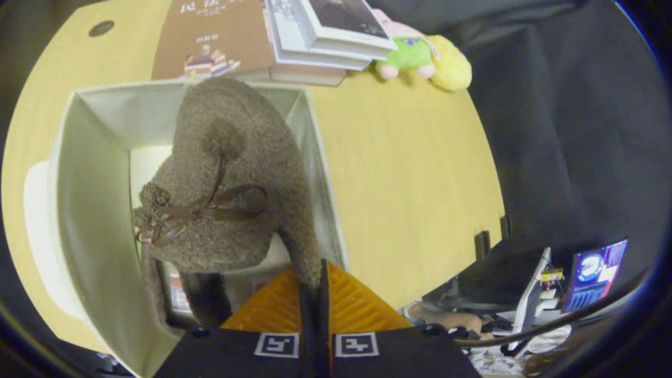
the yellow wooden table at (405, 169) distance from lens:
46 centimeters
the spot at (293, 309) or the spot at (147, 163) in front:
The spot at (293, 309)
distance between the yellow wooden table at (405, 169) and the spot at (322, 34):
31 centimeters
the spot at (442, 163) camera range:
52 centimeters
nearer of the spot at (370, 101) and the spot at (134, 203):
The spot at (134, 203)
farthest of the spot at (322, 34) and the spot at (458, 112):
The spot at (458, 112)
